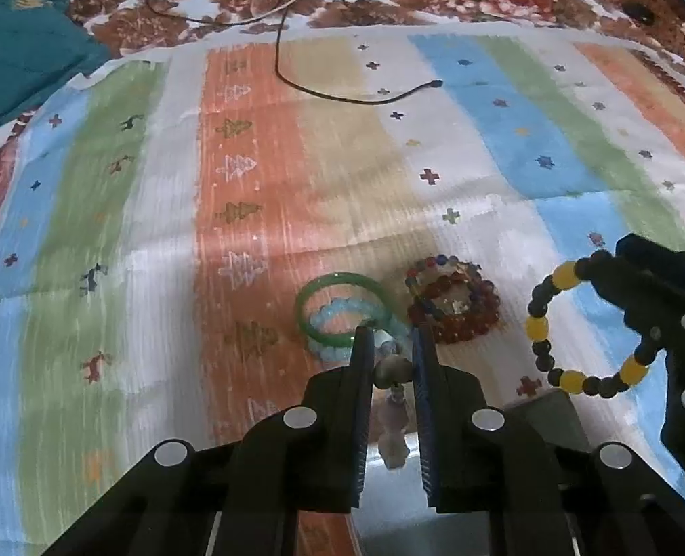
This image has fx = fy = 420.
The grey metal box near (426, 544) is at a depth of 22.5 cm.
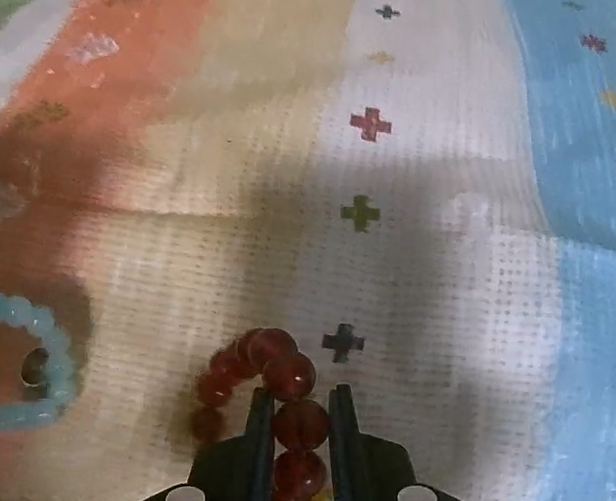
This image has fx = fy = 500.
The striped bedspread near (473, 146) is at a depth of 23.3 cm.
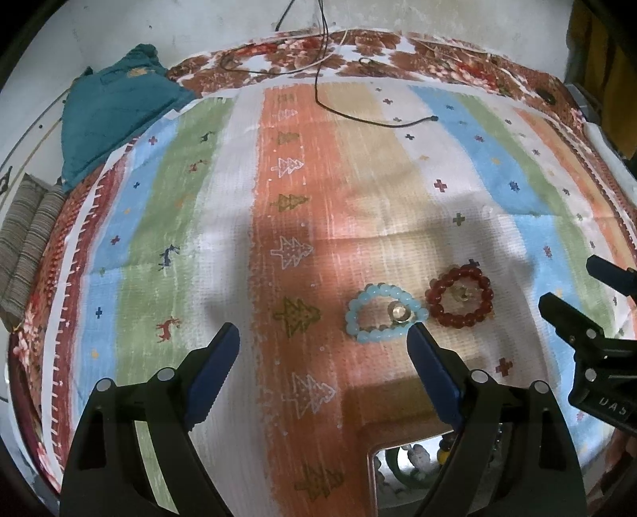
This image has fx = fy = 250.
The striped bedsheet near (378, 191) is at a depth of 27.5 cm.
